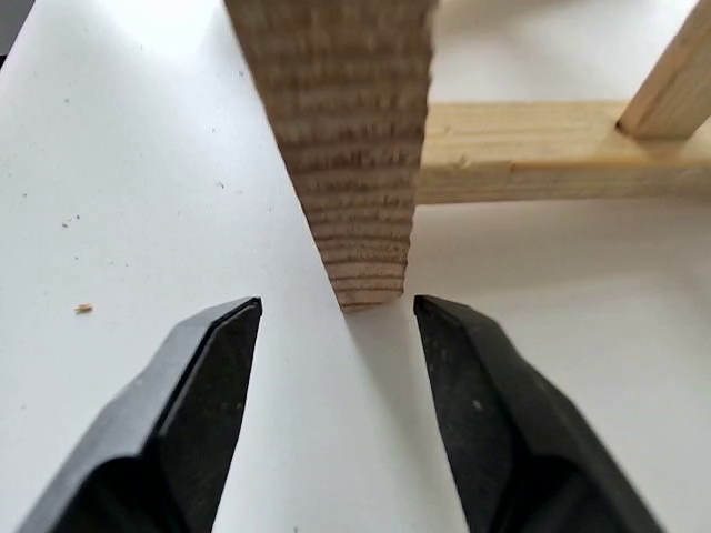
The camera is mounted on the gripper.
Q1. hey which is further back, the side rail seen at (533, 150) or pixel (44, 267)
A1. That would be pixel (44, 267).

Q2. What distance separates pixel (320, 490) from the side rail seen at (533, 150) in centimeters?
A2. Straight line: 12.2 centimetres.

Q3. Give me the depth of pixel (320, 490). Use centimeters.
A3. Somewhere near 9.7 centimetres.

